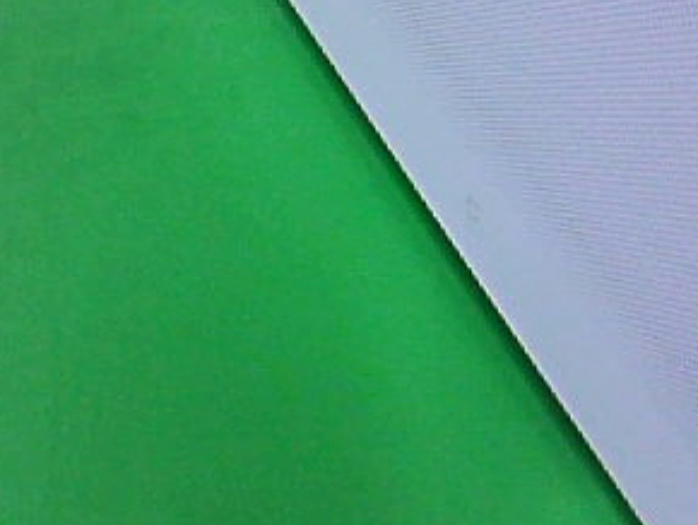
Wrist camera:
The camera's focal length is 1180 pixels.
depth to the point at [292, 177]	18.5 in
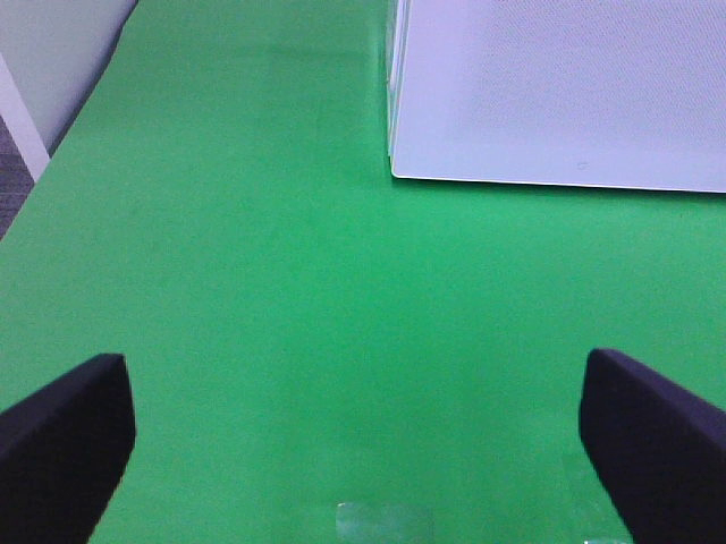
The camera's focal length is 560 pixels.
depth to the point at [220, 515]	13.2 in
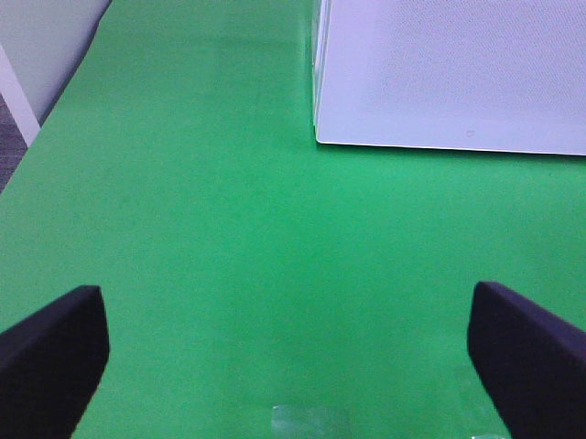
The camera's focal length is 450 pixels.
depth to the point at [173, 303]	15.6 in
